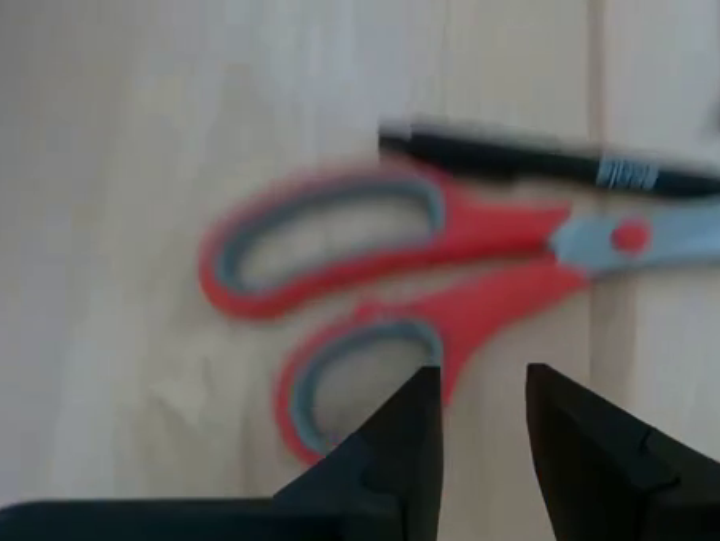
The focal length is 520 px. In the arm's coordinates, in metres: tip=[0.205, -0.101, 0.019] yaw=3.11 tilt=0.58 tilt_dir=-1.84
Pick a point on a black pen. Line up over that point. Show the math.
Black pen: at (587, 167)
Spot straight below the gripper: (452, 385)
Offset right in the picture ≈ 0.041 m
Offset up in the picture ≈ 0.064 m
Picture right, in the arm's axes = (cos(yaw), sin(yaw)) = (cos(3.11), sin(3.11)) = (-1.000, 0.032)
Picture up, in the arm's axes = (-sin(yaw), cos(yaw)) = (-0.032, -1.000)
Move = offset right × picture right + offset up × picture up = 0.041 × (-1.000, 0.032) + 0.064 × (-0.032, -1.000) = (-0.043, -0.063) m
Goal = tip + move = (0.205, -0.101) + (-0.043, -0.063) = (0.162, -0.164) m
Length of the move = √((-0.043)² + (-0.063)²) = 0.076 m
Lined up before moving (within 0.02 m)? 0.076 ≥ 0.02, so no
